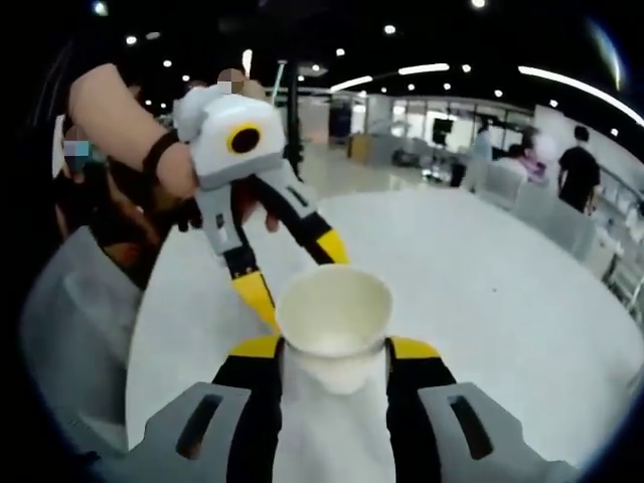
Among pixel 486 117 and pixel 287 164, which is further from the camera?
pixel 486 117

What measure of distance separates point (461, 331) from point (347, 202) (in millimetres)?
452

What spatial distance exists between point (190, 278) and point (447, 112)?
19.724 ft

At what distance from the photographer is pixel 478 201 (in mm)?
744

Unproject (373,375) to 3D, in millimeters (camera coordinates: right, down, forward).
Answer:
(43, 134, 189)

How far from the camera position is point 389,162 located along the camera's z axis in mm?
4894

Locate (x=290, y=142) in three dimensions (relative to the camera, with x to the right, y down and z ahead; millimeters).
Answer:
(-133, -325, 609)

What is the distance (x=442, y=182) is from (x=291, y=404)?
4.77 m

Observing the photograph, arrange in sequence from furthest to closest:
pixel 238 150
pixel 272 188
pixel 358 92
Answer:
pixel 358 92 → pixel 272 188 → pixel 238 150

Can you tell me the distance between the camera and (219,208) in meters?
0.15

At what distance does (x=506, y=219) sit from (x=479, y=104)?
5.30 m

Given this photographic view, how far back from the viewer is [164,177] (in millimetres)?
161

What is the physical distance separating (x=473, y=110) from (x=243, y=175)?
594.3 cm

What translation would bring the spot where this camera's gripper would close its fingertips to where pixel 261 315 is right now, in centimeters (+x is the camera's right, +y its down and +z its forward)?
(-6.2, -0.6, 1.2)

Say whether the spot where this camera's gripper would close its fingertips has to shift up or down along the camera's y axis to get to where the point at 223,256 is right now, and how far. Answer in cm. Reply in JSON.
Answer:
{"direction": "up", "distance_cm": 4.7}

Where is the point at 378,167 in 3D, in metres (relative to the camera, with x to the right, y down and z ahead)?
(1.104, -1.862, 4.783)

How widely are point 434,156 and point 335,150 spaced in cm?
262.5

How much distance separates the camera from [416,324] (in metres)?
0.25

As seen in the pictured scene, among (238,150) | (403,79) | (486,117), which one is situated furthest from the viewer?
(403,79)

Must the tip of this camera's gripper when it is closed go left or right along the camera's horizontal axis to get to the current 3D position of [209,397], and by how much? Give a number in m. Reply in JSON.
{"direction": "left", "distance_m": 0.055}

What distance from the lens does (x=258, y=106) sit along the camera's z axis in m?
0.12

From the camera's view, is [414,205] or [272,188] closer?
[272,188]

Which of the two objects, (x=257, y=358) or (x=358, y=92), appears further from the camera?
(x=358, y=92)

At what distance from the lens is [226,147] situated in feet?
0.42

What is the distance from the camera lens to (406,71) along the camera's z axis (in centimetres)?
332.2

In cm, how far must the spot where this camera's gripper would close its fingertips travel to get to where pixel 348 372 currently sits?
3.0

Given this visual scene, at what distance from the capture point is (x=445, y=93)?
3.84 m
